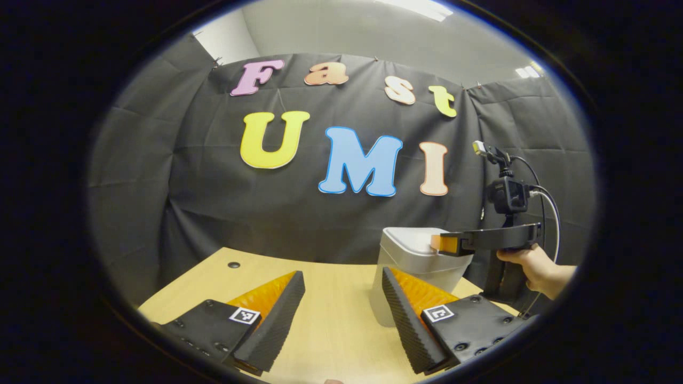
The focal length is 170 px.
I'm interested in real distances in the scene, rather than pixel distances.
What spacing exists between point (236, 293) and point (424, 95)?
1.37 m

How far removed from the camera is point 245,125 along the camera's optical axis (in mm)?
669

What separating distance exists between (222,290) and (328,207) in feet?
1.93

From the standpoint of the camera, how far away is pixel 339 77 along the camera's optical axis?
0.70m

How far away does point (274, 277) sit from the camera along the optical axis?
554 mm

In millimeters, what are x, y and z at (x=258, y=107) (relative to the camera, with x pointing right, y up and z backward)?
(-410, 507, -670)

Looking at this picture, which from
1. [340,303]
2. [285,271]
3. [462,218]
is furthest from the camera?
[462,218]

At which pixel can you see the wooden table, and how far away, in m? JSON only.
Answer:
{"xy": [331, 319], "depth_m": 0.371}

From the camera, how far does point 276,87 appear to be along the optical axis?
0.67 meters

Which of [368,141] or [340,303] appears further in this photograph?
[368,141]

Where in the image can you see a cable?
(556, 217)

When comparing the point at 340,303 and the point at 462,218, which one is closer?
the point at 340,303

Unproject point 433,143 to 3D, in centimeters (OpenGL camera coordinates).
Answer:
(48.2, 31.5, -75.6)

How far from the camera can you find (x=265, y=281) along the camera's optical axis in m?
0.52

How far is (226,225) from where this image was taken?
2.265 ft

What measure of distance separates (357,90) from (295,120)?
0.37m

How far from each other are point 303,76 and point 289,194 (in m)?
0.72

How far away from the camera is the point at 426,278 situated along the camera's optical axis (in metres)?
0.29

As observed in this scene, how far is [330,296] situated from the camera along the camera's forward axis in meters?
0.49
